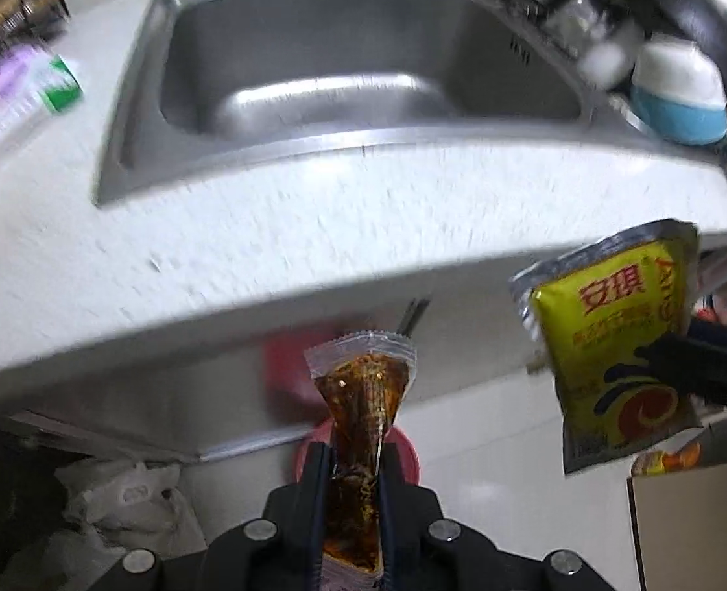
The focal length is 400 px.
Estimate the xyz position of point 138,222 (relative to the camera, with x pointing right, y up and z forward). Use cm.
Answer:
(-12.4, 4.4, 19.4)

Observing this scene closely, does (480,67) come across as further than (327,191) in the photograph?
Yes

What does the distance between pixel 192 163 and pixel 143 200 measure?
0.037m

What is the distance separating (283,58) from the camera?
495mm

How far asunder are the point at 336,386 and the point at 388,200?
131 mm

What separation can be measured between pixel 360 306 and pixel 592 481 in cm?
107.8

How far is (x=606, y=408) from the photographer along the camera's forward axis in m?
0.115

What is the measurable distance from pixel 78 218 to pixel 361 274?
17.5 centimetres

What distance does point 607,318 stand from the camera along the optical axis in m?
0.105

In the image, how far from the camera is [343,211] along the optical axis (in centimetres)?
20.7

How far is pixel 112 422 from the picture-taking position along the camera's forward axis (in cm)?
36.2

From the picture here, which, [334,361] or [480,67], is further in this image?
[480,67]

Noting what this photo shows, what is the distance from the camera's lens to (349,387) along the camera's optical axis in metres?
0.108

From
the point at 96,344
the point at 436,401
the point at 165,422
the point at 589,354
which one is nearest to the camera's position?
the point at 589,354

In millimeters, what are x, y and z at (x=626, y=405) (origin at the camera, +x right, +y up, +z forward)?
(92, -35, 112)

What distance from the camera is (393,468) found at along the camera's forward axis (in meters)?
0.095

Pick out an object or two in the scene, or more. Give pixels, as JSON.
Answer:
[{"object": "clear sauce packet", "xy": [361, 407]}, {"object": "red bin", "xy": [409, 453]}]

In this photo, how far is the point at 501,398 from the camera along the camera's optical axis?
98.3cm
